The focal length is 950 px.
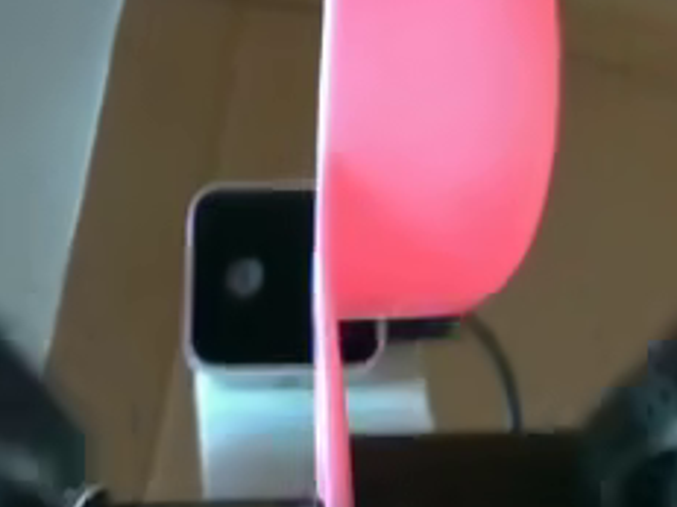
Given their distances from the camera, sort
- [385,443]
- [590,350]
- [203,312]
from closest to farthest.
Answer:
1. [385,443]
2. [203,312]
3. [590,350]

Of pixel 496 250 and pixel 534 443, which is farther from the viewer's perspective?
pixel 534 443

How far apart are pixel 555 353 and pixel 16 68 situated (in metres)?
2.023

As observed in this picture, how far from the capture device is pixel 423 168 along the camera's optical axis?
0.392 ft

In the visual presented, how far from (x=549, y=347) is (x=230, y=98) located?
1.325ft

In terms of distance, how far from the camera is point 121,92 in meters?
0.982

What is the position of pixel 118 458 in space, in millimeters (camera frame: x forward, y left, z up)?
(979, 222, -207)

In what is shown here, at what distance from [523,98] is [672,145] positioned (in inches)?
33.17

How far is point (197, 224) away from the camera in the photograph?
0.702ft

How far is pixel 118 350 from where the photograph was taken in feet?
3.207

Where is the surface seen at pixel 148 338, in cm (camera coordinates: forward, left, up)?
(97.5, 19.2, -8.5)

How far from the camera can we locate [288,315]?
21.1cm

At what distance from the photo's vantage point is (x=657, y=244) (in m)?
0.908

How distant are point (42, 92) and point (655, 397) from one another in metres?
2.571

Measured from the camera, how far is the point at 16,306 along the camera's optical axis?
2.542 meters

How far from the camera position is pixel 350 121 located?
0.384 feet

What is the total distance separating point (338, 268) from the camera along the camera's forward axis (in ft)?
0.392

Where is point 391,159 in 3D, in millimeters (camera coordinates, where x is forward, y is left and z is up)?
(118, -7, 12)

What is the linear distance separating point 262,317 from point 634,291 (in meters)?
0.762

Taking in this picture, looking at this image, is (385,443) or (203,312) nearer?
(385,443)

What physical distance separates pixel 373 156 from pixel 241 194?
0.101 metres

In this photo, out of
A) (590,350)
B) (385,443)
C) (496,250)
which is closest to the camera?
(496,250)
